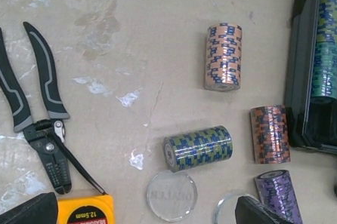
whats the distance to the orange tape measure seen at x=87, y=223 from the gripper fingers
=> 0.197 meters.
